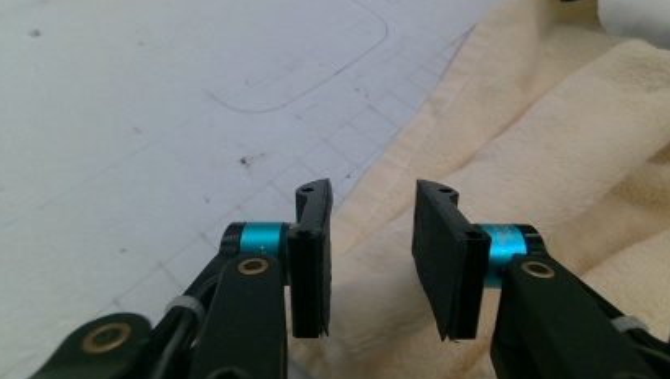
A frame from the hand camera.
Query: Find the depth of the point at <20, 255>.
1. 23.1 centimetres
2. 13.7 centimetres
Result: 2
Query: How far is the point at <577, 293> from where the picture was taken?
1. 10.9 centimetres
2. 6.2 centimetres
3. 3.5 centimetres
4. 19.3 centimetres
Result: 2
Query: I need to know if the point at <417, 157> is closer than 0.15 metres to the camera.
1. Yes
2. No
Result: 2
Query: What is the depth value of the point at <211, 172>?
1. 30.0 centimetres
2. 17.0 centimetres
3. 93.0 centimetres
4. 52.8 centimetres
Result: 2
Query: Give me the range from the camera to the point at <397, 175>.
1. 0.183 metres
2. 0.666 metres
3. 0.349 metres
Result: 1
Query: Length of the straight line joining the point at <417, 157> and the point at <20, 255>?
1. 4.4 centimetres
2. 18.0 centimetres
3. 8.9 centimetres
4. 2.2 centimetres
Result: 2
